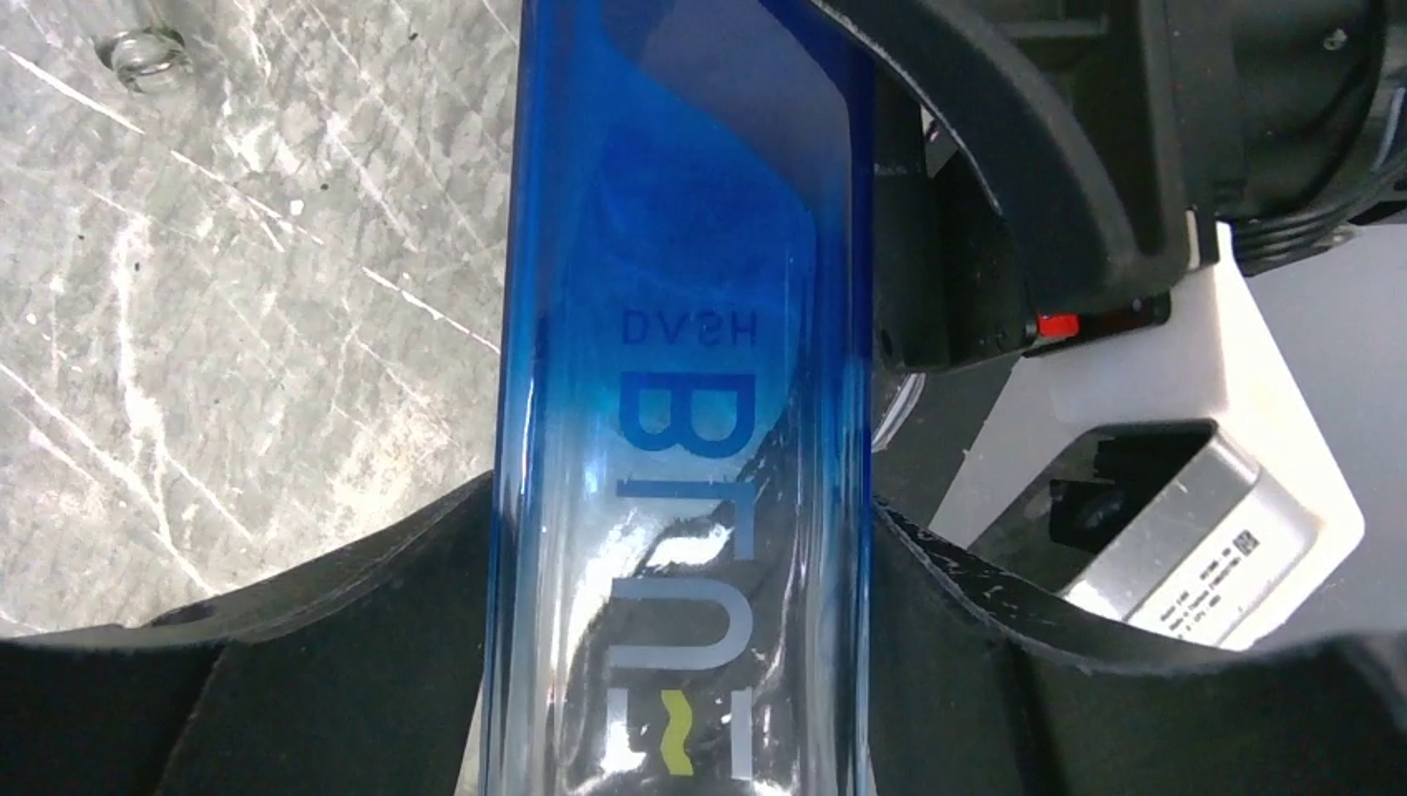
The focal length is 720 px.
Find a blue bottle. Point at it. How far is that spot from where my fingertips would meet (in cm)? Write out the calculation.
Where the fingertips would meet: pixel (672, 486), depth ≈ 14.9 cm
Blue bottle: pixel (676, 680), depth ≈ 11.5 cm
Forward = object depth - fingertip depth = 11.5 - 14.9 = -3.4 cm
Right of the fingertips ≈ 0.2 cm
Down from the fingertips ≈ 2.7 cm
Distance = √(forward² + right² + down²) = √((-3.4)² + 0.2² + 2.7²) = 4.3 cm
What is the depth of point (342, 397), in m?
0.357
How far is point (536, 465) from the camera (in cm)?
12.1
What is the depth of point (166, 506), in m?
0.343
